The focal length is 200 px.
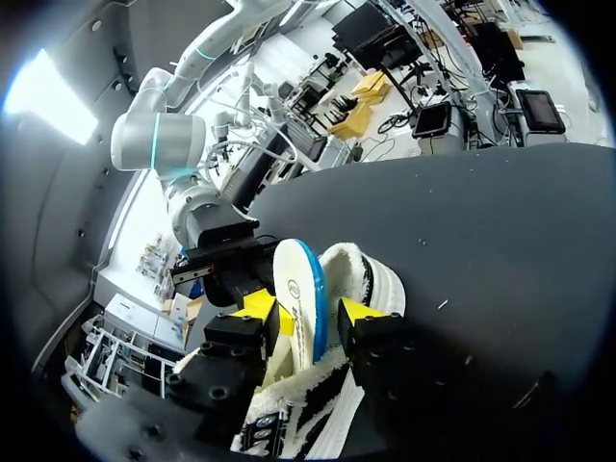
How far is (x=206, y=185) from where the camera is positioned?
26.1cm

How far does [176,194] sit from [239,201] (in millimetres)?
1038

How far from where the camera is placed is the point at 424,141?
0.786 meters

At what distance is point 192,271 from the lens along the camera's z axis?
16.3 centimetres

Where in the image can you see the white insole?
[299,288]

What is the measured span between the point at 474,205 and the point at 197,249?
24.6 cm

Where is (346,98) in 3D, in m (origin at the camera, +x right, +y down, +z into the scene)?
(0.424, -1.461, 1.973)

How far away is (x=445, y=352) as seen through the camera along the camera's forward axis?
0.088m

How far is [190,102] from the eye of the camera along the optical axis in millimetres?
3541

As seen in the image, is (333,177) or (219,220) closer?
(219,220)

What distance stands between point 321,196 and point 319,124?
7.850 ft

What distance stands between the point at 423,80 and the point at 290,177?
6.106 feet

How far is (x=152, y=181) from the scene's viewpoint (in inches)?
139.98

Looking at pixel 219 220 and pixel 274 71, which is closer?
pixel 219 220

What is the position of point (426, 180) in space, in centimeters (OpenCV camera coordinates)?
(11.2, -4.4, 16.9)

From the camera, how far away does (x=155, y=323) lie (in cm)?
291.1

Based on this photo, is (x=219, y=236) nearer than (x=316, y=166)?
Yes

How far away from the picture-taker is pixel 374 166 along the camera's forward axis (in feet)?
0.799
